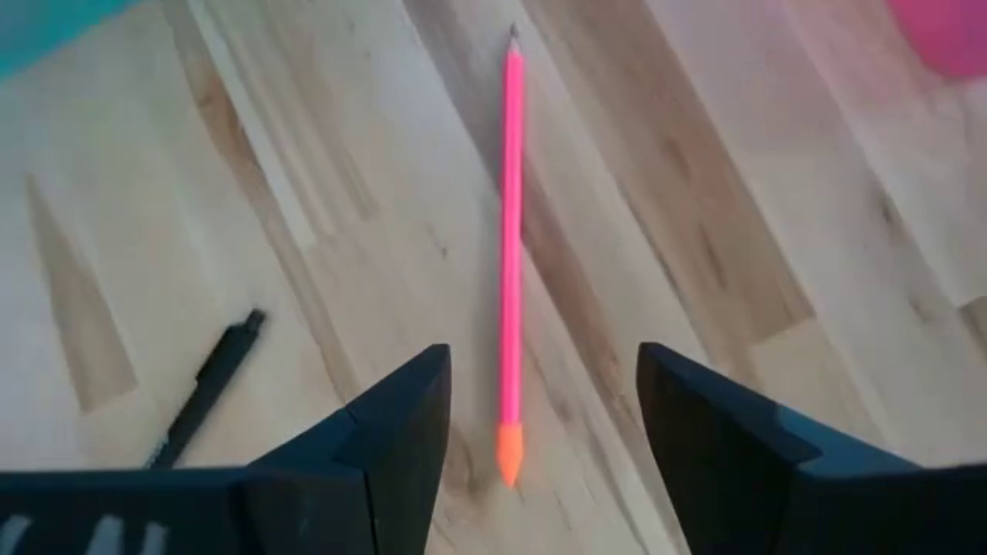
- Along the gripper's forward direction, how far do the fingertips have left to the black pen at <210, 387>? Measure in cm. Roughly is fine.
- About 9 centimeters
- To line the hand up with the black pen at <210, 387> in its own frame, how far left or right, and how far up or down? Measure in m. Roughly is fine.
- Left: 0.14 meters, down: 0.06 meters
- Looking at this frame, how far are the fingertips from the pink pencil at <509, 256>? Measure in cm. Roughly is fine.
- About 9 centimeters
